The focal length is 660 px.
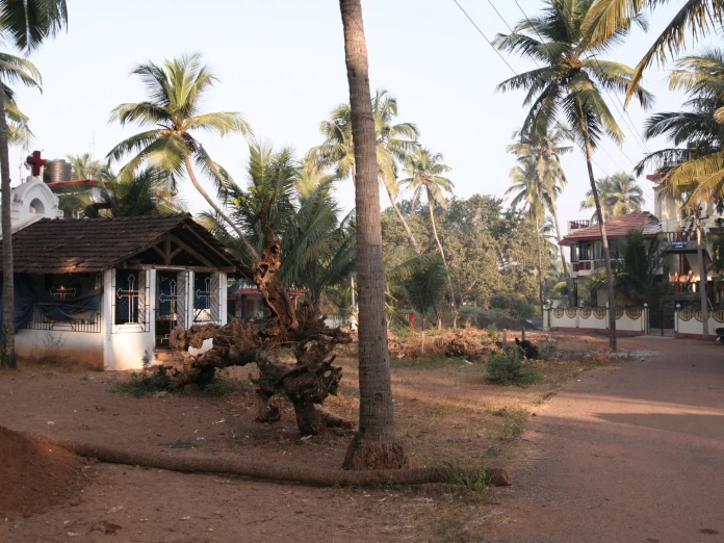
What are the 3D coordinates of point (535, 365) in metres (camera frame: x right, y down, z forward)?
(4.88, 2.65, 18.50)

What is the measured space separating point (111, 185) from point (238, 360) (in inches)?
497

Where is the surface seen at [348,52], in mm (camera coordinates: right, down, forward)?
(-143, -2417, 7255)

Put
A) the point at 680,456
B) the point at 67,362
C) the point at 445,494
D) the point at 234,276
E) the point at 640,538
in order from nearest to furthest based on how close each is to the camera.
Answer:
the point at 640,538, the point at 445,494, the point at 680,456, the point at 67,362, the point at 234,276

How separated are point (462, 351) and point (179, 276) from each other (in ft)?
30.1

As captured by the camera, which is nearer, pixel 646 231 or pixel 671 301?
pixel 671 301

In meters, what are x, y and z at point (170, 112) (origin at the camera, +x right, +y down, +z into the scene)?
(-6.26, -5.17, 21.48)

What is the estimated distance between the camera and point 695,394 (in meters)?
12.8

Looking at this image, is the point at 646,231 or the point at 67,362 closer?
the point at 67,362

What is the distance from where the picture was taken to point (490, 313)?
44189 mm

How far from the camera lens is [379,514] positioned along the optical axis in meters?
5.85

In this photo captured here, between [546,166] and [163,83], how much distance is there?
33.4m

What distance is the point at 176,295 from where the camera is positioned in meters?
17.6

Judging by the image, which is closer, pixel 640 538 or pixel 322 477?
pixel 640 538

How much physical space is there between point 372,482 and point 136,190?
668 inches

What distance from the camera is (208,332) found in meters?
12.2

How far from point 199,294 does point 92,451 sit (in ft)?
35.8

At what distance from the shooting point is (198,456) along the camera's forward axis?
8132mm

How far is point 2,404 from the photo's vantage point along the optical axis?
36.4ft

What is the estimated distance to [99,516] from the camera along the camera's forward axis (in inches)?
226

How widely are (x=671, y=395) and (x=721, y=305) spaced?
87.3 feet

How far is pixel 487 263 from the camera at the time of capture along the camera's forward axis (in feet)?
157

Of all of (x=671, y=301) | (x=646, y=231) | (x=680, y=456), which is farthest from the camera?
(x=646, y=231)
